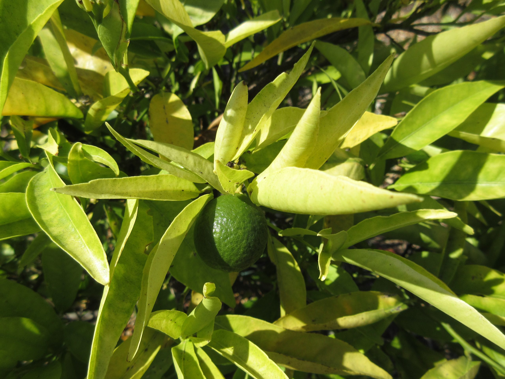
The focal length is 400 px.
distance camera to the bright green leaf at (134, 188) (m):
0.19
distance camera to the shaded leaf at (391, 223) (m):
0.22
distance camera to the narrow pointed leaf at (322, 193) (m):
0.16
distance camera to the round green citrus fruit at (231, 233) (m):
0.22
the round green citrus fruit at (231, 233) span across (m):
0.04
the narrow pointed leaf at (322, 193) estimated length (m):
0.07
length of the bright green leaf at (134, 188) (m):
0.07
